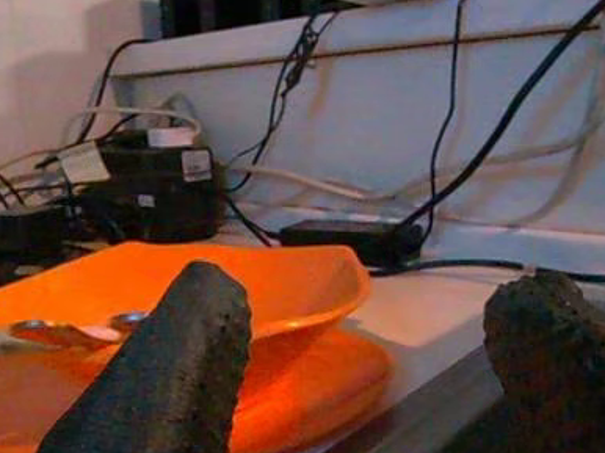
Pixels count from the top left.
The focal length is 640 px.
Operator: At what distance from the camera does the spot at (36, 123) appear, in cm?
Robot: 79.3 cm
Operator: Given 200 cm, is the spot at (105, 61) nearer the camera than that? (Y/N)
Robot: Y
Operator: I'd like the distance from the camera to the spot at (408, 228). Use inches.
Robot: 22.0 in
